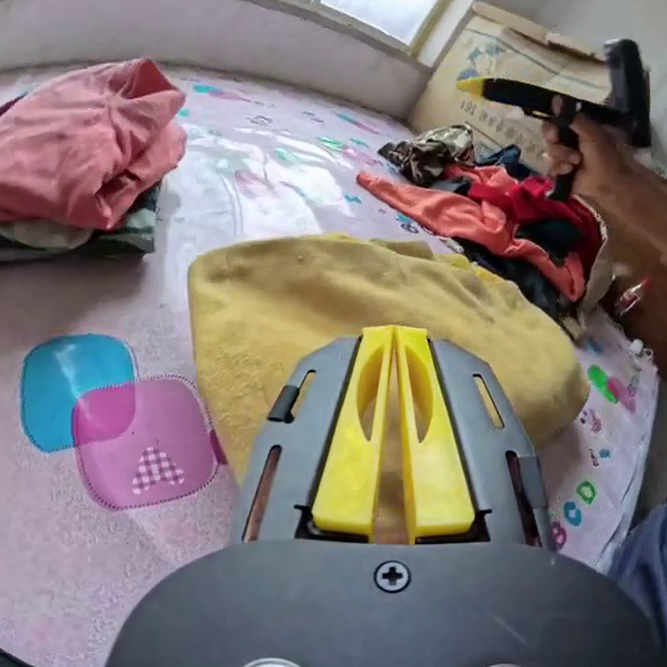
Measured from the camera, point x=458, y=535 is 6 cm away.
Point x=580, y=424 appears at a camera distance of 48 cm.
Seen from the camera, point x=639, y=343 lies at a depth of 92 cm.
In this photo, of point x=182, y=283 and point x=142, y=470, the more distant one is point x=182, y=283.
Point x=576, y=534 sits deeper in the scene than point x=448, y=536, by 25 cm.
The distance separating point x=142, y=470 and point x=580, y=424 is roughly 68 cm.
